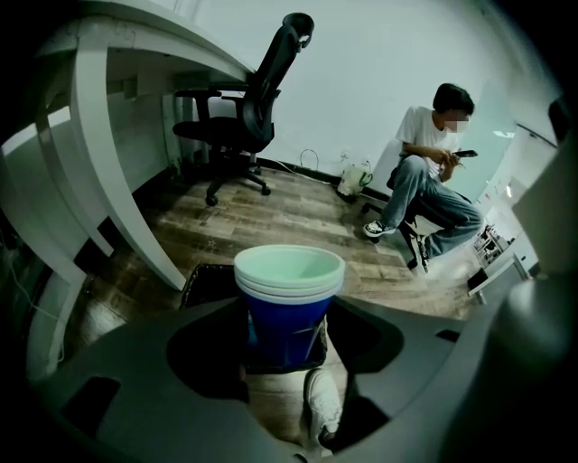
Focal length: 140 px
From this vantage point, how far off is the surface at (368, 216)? 1188 millimetres.
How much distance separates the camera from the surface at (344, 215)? 1081 millimetres.
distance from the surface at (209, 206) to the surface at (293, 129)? 1009 millimetres.
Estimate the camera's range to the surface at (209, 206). 785 millimetres.
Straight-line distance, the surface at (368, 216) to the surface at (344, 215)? 317 millimetres.
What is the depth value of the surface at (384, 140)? 1093 millimetres.
